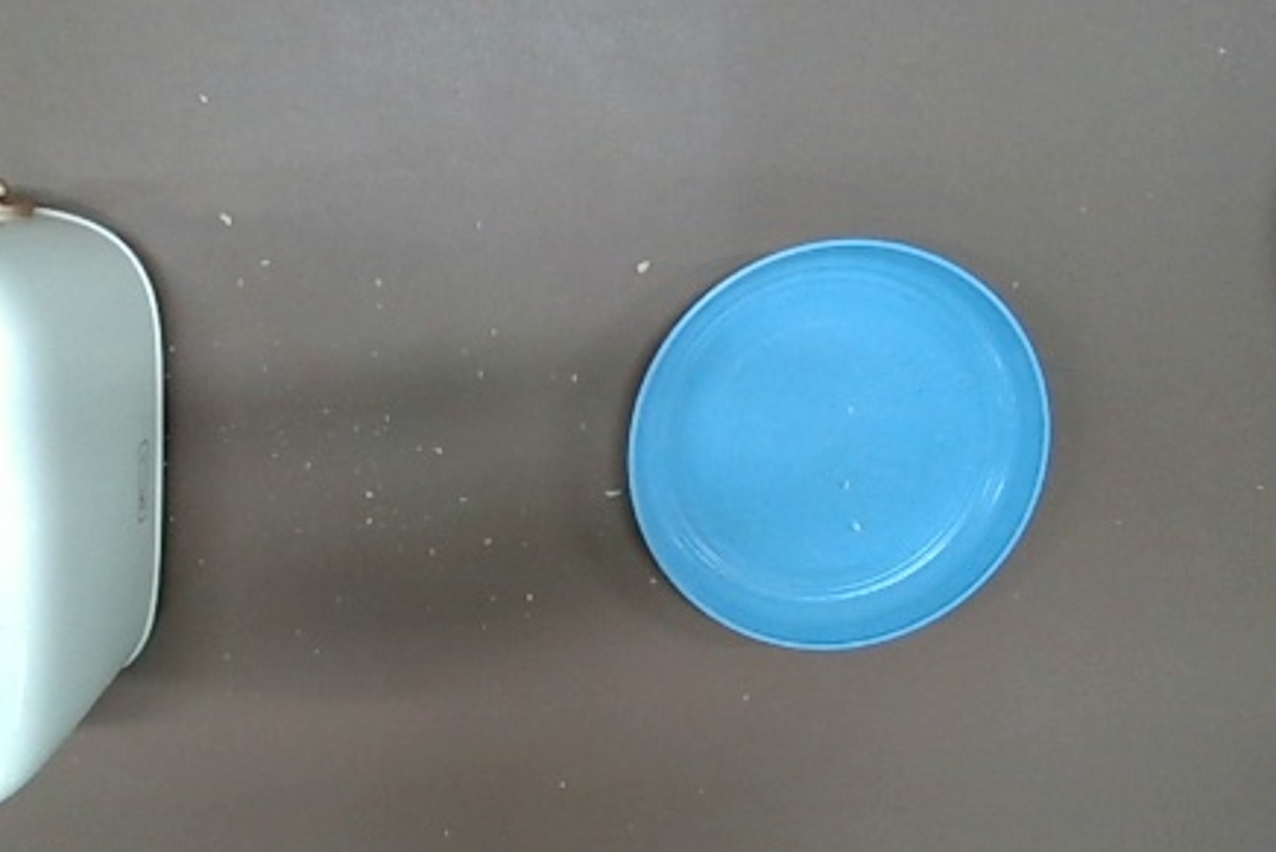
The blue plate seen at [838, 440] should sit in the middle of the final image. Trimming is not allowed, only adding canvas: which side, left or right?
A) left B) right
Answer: B)
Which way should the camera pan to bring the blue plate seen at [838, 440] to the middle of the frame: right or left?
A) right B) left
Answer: A)
